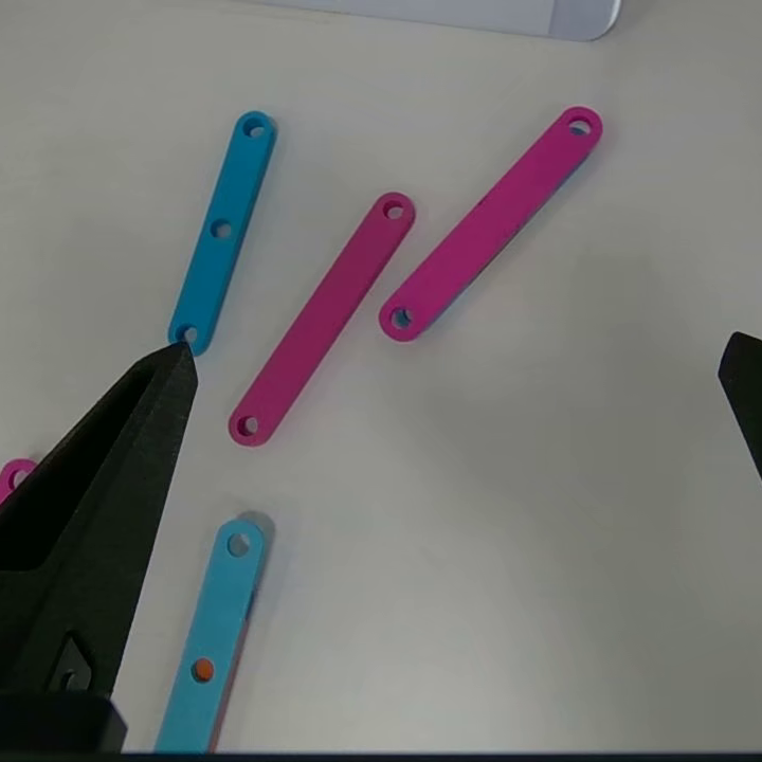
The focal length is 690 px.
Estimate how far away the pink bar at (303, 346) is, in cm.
29.4
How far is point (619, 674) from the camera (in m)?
0.26
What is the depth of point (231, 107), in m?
0.33
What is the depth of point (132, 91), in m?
0.34
